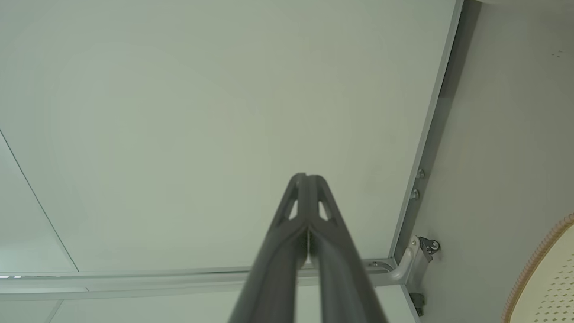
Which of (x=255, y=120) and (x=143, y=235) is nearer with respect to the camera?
(x=255, y=120)

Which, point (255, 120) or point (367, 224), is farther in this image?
point (367, 224)

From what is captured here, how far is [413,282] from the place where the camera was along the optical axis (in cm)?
100.3

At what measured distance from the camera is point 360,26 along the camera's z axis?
67.2 cm

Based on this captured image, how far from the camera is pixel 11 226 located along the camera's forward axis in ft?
3.075

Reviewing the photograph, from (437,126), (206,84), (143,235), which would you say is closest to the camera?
(206,84)

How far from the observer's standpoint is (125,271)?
106.9 cm

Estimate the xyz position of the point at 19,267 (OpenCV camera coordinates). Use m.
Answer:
(-0.959, 0.379, 1.039)

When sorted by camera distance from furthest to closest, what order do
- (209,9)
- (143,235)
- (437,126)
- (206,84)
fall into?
(143,235)
(437,126)
(206,84)
(209,9)

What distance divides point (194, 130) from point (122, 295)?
621mm

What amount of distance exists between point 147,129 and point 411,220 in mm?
916

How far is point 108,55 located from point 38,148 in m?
0.354

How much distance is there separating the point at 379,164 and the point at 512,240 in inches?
14.91

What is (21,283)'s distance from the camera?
3.346 ft

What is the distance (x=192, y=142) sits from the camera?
2.667ft

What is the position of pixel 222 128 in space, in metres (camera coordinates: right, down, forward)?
(-0.174, -0.090, 0.795)

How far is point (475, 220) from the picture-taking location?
71.5 centimetres

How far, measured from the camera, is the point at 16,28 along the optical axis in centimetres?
64.6

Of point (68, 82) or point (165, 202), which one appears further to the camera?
point (165, 202)

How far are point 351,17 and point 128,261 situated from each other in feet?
3.487

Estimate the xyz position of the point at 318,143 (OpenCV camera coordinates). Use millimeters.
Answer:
(91, -51, 832)

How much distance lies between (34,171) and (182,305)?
0.588 meters

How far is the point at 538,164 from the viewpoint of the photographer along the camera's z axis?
0.529 meters
